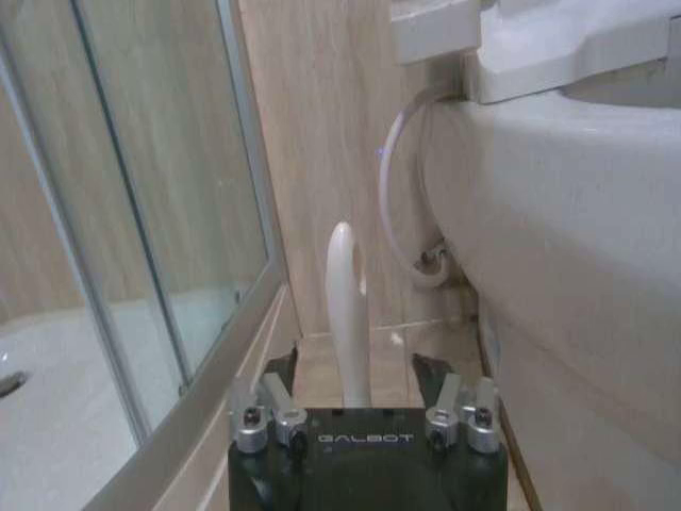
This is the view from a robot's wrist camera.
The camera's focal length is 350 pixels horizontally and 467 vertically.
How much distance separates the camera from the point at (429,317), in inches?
30.2 inches
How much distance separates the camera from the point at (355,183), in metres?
0.728 metres
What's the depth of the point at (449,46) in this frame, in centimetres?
26.2 centimetres
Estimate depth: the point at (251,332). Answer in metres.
0.670 metres
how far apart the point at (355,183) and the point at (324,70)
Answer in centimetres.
18.1 centimetres
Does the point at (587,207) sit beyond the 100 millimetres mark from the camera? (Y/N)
Y
